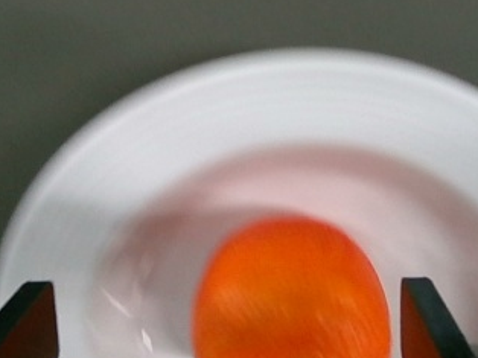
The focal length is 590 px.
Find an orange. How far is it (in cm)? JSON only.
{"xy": [291, 335], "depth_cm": 16.7}
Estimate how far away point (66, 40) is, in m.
0.212
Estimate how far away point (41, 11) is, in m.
0.209
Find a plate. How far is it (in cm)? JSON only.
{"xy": [376, 145], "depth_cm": 19.3}
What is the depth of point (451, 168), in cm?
19.3
